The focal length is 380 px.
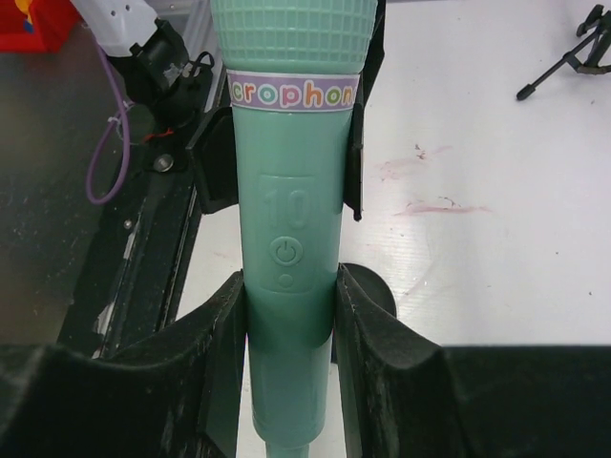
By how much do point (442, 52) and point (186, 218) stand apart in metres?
0.447

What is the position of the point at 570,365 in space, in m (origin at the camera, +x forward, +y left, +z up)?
(0.033, -0.023, -0.012)

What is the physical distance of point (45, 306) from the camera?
1.551 feet

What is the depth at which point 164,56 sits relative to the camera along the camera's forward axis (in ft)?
1.501

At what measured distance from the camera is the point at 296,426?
0.452ft

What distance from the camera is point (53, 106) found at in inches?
24.86

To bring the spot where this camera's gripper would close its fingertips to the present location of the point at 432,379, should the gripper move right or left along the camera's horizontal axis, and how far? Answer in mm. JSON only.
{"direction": "right", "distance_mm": 20}

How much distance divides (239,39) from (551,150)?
1.613ft

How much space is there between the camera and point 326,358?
0.453 feet

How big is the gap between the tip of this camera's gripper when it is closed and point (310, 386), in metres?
0.040

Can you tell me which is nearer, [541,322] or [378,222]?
[541,322]

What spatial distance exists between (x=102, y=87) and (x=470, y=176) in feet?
1.984

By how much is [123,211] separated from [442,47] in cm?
52.7

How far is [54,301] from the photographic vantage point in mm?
473

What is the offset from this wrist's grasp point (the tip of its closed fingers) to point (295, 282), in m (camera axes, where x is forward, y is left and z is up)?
(-0.031, -0.002, 0.003)

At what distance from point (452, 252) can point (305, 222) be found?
358mm

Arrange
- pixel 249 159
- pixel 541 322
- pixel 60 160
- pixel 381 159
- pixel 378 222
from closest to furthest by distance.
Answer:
pixel 249 159
pixel 541 322
pixel 378 222
pixel 381 159
pixel 60 160

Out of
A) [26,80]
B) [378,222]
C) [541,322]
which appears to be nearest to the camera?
[541,322]

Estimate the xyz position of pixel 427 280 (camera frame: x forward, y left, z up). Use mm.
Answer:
(419, -133, -55)

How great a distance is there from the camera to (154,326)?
17.39 inches

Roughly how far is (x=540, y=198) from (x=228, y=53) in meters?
0.450

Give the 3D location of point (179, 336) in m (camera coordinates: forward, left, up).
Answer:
(0.085, 0.029, -0.024)

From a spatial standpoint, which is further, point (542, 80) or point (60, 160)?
point (60, 160)

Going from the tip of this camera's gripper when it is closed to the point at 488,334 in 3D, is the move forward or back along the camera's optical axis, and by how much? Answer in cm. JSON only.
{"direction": "forward", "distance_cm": 23.7}

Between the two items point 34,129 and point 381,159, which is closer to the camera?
point 381,159

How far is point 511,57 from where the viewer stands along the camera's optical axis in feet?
1.761

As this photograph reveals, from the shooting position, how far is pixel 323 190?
0.111 meters
